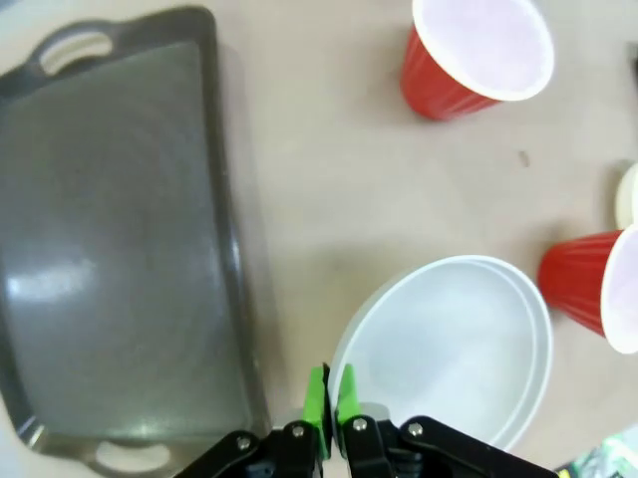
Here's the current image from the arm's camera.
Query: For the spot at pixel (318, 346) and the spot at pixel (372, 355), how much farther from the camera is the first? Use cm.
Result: approx. 14.6 cm
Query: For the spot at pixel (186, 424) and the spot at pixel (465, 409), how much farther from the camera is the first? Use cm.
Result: approx. 12.8 cm
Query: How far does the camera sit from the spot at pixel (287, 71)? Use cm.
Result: approx. 26.2 cm
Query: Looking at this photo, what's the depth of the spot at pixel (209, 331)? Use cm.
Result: approx. 27.7 cm
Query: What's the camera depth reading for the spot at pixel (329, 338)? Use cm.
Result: approx. 29.4 cm
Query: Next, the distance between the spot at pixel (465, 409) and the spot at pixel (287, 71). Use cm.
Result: approx. 26.1 cm
